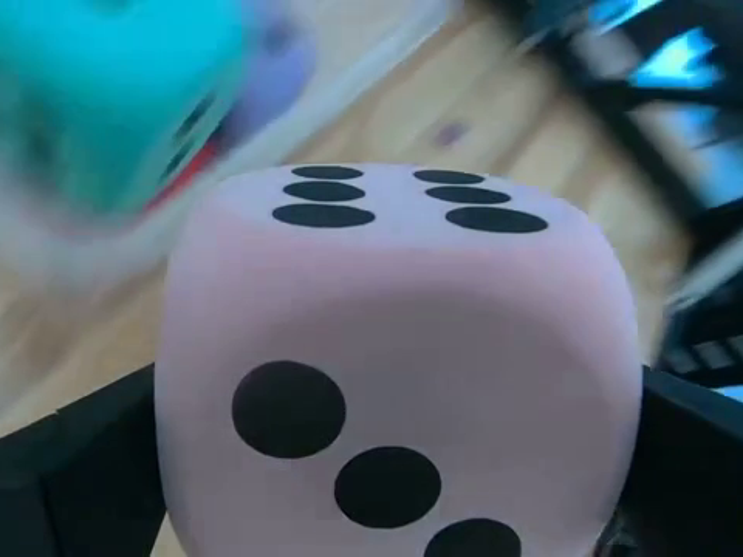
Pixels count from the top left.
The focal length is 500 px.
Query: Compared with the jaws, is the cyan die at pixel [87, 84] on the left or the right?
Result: left
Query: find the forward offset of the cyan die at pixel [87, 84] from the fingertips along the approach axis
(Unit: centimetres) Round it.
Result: roughly 5 centimetres
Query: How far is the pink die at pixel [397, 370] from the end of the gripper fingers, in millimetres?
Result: roughly 42 millimetres
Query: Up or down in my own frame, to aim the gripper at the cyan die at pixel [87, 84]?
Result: up
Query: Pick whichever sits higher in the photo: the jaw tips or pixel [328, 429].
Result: the jaw tips
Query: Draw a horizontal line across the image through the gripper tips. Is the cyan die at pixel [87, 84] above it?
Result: yes
